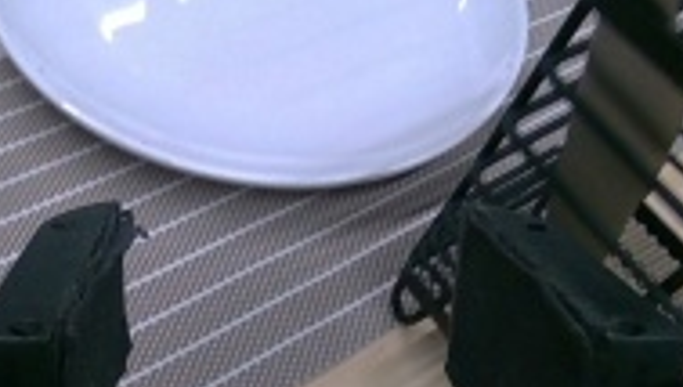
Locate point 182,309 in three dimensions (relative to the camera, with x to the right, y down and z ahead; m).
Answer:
(-0.047, 0.034, 0.225)

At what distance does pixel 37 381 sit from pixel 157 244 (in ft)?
0.555

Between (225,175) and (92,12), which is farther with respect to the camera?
(92,12)

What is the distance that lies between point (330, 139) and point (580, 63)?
0.390 ft

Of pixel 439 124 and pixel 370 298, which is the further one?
pixel 439 124

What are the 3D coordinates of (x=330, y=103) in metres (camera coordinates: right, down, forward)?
(-0.005, -0.031, 0.278)

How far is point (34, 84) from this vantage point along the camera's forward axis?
23.8 cm

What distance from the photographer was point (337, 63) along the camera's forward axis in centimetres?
29.0

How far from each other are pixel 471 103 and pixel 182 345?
0.429 ft

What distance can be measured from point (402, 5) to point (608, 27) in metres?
0.181

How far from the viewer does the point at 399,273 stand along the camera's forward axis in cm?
23.3

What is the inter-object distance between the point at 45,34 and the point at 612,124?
0.190 m

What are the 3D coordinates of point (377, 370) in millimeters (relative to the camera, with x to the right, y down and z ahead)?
(10, 52, 230)

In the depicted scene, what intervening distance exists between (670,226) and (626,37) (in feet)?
0.532

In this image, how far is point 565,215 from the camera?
175mm

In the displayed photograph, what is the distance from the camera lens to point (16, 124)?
249 mm

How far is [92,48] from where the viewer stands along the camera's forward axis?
268 mm

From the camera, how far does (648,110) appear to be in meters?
0.143

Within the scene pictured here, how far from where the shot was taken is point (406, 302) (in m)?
0.243

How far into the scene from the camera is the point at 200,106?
26.5cm
